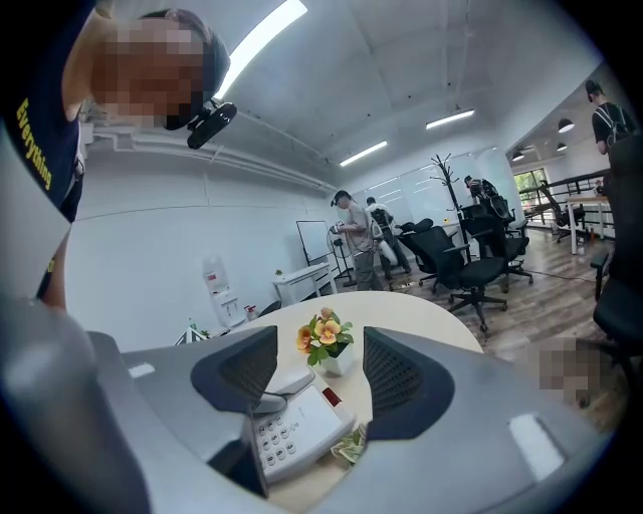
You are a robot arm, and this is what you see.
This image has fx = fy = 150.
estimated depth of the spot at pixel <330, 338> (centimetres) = 28
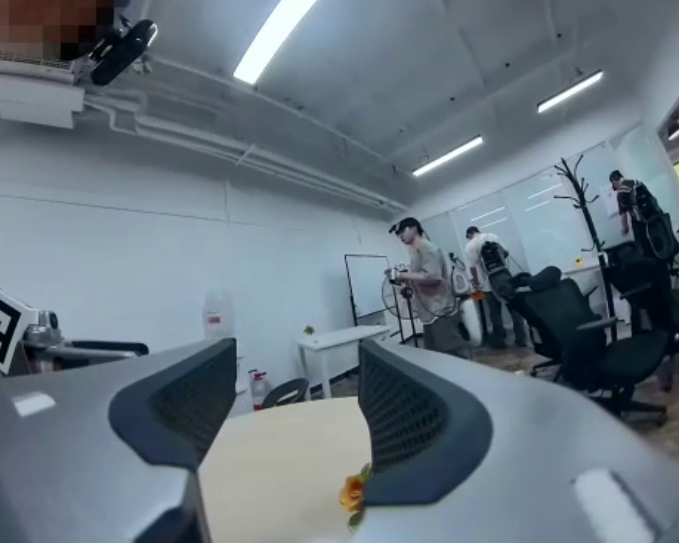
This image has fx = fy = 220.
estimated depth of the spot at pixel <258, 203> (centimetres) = 261
